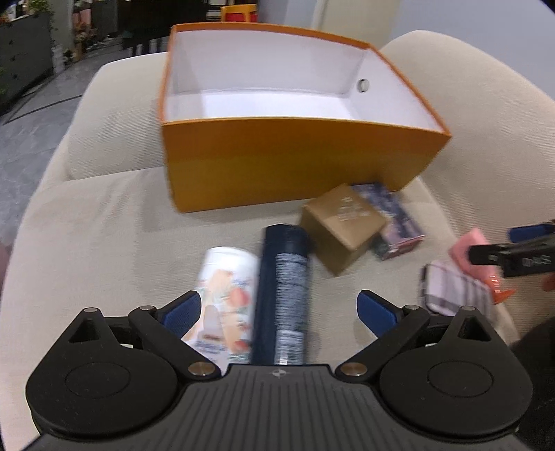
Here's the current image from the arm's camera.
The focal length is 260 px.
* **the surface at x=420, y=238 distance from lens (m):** 0.25
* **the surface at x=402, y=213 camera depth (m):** 0.27
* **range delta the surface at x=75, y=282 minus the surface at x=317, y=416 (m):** 0.14
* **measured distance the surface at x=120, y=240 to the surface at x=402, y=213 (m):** 0.30
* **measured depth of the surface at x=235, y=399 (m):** 0.05
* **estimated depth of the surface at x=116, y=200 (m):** 0.25
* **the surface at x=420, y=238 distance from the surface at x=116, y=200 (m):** 0.34
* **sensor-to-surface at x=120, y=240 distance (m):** 0.22
